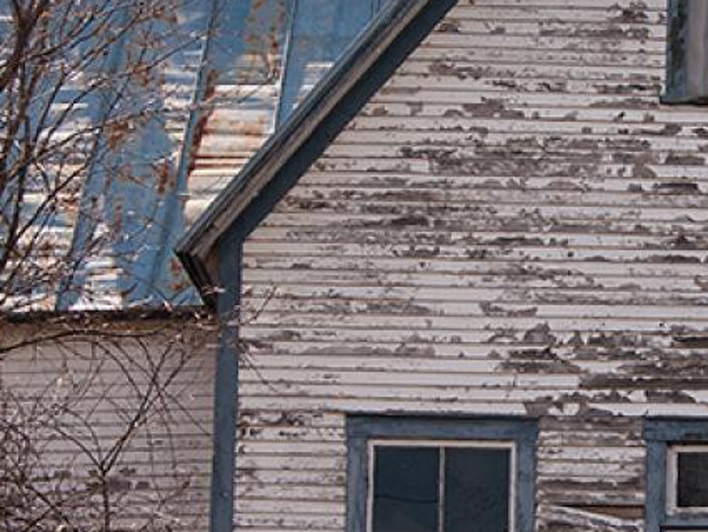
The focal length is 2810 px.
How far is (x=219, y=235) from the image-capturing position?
578 inches

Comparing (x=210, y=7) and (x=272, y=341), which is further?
(x=210, y=7)

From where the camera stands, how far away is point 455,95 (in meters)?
14.8

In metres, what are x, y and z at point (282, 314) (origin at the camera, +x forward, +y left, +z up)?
(14.67, 0.37, -0.25)

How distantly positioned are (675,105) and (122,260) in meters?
3.64

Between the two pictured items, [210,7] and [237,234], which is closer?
[237,234]

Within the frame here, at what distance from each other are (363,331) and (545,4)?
1988mm

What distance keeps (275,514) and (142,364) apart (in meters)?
2.02

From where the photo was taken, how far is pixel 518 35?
14850 millimetres

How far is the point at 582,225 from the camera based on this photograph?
14646 mm

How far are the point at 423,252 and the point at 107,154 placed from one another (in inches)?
130

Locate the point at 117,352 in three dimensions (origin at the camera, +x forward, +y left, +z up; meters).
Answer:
(16.24, 1.34, -0.49)

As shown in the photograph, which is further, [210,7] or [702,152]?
[210,7]

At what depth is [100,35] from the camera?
15335 millimetres

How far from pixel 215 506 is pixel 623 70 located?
3111 mm

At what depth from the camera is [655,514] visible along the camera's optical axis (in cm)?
1441

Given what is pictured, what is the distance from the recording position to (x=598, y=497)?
14429 millimetres

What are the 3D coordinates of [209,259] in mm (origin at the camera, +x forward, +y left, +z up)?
(14888, 753, 35)

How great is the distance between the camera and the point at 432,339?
1460cm

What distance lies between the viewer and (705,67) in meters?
14.9

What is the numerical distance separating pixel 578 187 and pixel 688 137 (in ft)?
2.10
